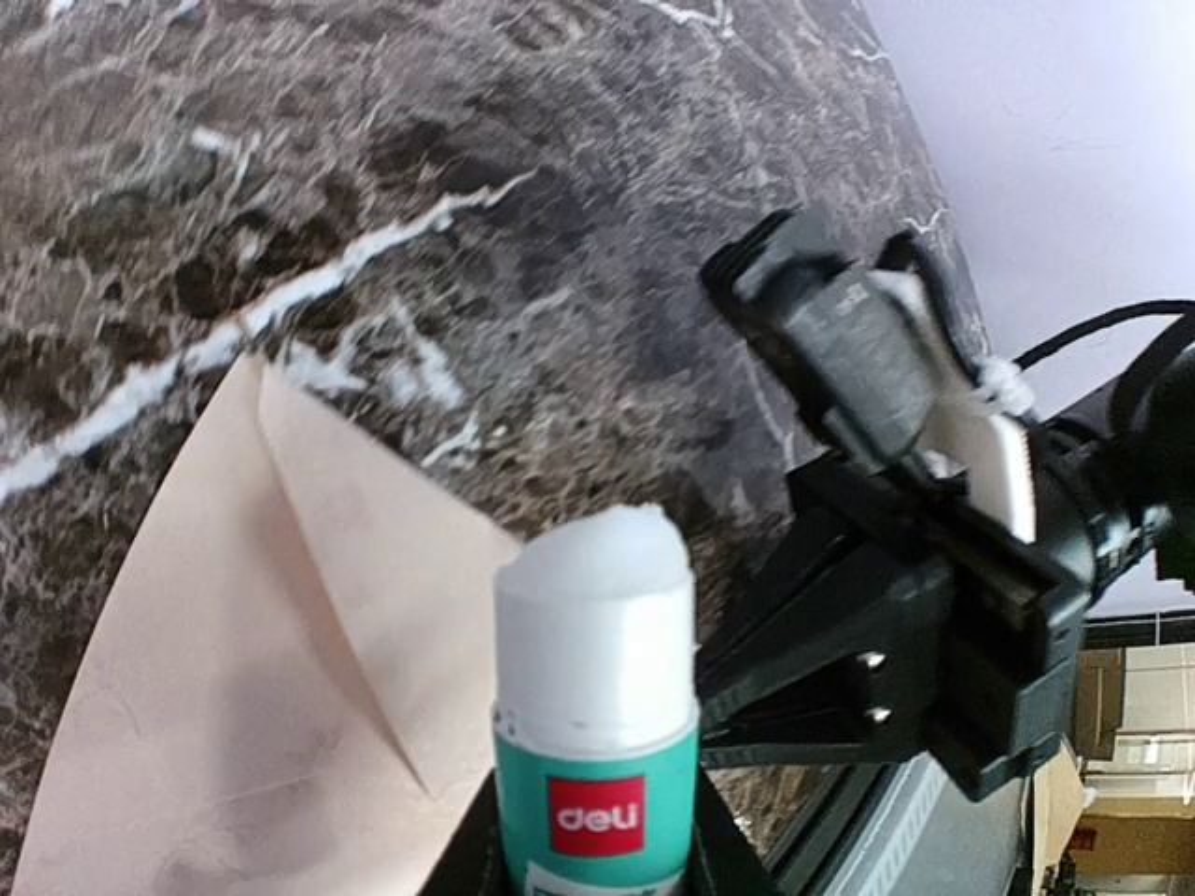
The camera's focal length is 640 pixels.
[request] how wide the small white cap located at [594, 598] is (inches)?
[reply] Approximately 0.8 inches.
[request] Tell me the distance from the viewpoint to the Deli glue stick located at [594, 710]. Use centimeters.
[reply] Approximately 5.7 centimeters.
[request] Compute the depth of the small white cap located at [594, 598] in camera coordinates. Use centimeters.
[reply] Approximately 5.7 centimeters.
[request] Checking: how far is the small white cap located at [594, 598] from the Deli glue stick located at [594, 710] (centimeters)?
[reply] Approximately 1.1 centimeters.
